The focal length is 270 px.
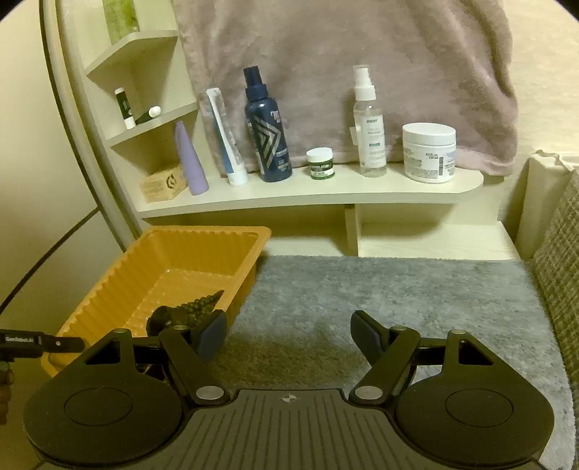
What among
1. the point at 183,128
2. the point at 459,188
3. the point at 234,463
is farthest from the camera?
the point at 183,128

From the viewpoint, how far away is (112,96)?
30.7 cm

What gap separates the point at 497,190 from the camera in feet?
0.976

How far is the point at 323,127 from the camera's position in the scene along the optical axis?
31.7cm

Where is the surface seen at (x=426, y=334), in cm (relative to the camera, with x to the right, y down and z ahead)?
(13.3, 8.2, 22.7)

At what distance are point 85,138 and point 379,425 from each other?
611 millimetres

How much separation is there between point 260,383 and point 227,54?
38.4 cm

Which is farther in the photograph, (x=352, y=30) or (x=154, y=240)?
(x=154, y=240)

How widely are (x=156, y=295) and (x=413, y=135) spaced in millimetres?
385

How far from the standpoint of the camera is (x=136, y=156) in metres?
0.375

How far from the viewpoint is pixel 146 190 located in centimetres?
39.2

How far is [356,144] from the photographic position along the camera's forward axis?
31.9 cm

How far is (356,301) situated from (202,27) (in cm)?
39.9

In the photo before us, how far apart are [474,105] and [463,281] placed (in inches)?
8.42

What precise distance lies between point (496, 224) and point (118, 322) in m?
0.571

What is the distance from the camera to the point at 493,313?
0.217 meters

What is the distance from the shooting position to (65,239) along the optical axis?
0.396 meters

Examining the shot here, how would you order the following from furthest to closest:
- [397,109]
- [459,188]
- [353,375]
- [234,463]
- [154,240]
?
1. [154,240]
2. [397,109]
3. [459,188]
4. [353,375]
5. [234,463]

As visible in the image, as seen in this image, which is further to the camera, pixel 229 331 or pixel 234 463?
pixel 229 331

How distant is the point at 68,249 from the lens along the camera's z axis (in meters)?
0.403

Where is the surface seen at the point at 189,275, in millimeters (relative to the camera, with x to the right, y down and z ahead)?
(-144, 39, 374)

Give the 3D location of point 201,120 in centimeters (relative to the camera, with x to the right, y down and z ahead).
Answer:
(-13.2, -19.5, 36.4)
